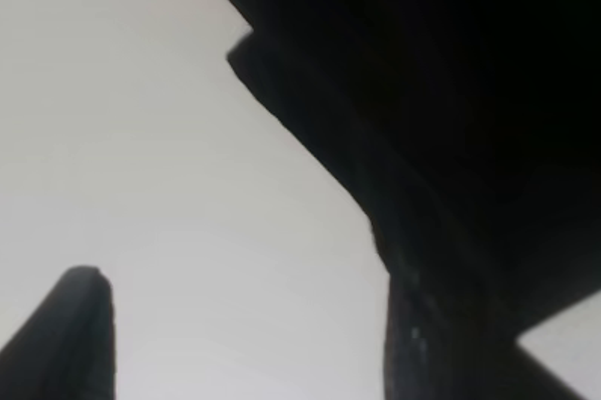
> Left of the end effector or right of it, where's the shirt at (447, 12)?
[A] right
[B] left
A
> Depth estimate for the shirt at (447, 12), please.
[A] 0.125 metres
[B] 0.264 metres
B
